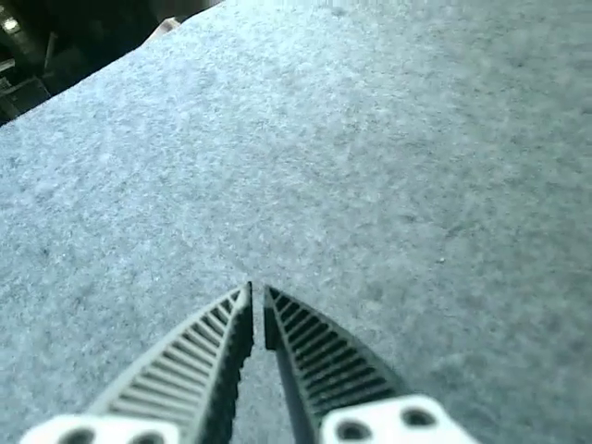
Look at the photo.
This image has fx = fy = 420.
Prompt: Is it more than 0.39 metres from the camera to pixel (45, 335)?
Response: no

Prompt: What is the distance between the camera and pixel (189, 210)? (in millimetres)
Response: 253 millimetres

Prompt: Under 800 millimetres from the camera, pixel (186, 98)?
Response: yes

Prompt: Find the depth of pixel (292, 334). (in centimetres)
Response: 10.7 centimetres

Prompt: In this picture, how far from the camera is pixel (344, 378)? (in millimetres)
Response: 90 millimetres

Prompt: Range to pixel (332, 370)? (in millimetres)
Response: 93 millimetres

